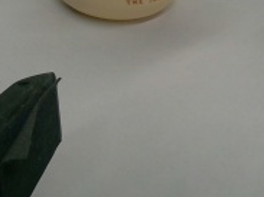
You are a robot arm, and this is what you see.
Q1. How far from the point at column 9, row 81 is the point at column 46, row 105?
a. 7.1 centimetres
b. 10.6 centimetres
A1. b.

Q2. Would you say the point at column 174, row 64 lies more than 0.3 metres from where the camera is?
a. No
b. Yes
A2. a.

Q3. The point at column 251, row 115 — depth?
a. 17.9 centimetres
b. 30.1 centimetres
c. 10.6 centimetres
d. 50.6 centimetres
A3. a.

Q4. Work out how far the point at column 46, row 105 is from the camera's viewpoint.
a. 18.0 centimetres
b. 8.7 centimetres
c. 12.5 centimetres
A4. b.

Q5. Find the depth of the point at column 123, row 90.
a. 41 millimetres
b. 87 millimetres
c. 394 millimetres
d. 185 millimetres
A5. d.

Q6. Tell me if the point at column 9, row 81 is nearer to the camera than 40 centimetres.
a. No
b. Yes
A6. b.

